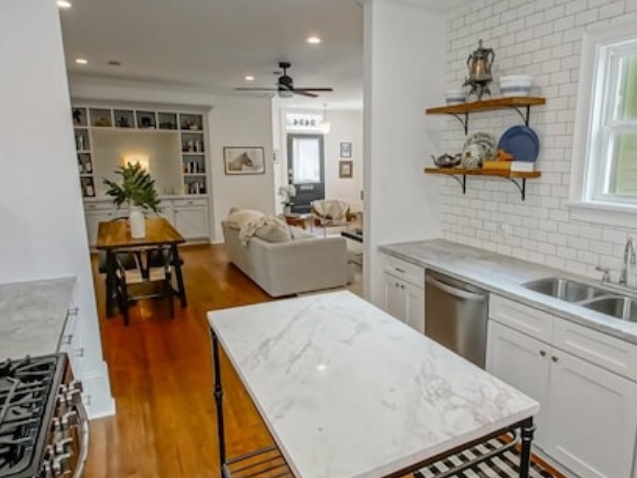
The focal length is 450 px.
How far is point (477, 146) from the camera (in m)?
3.250
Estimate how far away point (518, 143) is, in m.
2.988
